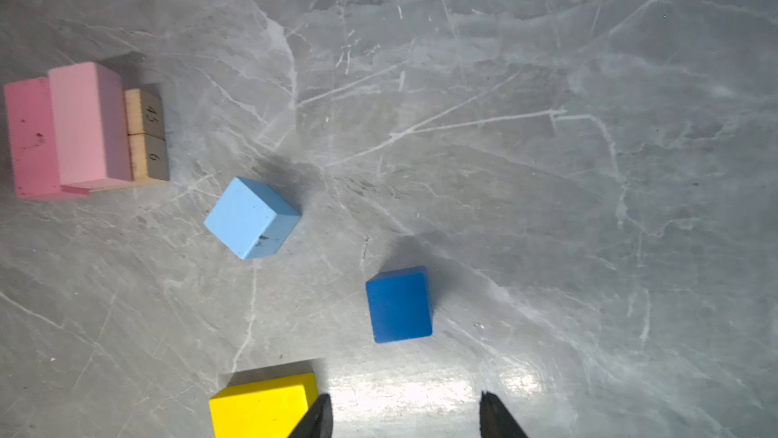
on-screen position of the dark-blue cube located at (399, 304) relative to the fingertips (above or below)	above
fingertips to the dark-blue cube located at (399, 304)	54 millimetres
